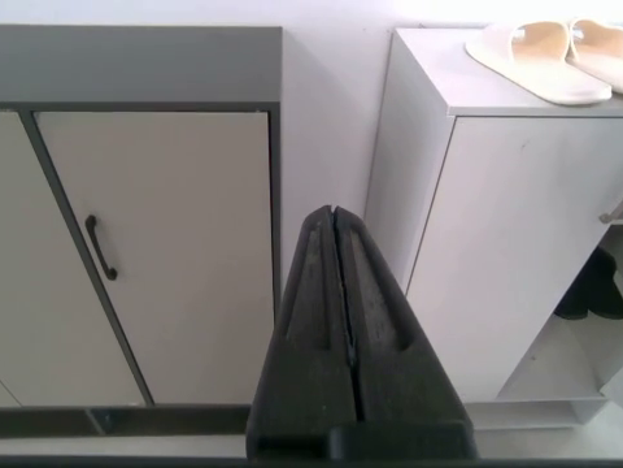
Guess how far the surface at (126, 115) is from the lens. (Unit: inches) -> About 11.0 inches.
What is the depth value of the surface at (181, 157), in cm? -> About 30.8 centimeters.
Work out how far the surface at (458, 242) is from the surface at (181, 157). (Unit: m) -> About 0.242 meters.
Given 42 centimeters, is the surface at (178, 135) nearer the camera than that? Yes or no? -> Yes.
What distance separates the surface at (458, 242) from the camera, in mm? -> About 375 millimeters.
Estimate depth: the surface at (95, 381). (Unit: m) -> About 0.499 meters.
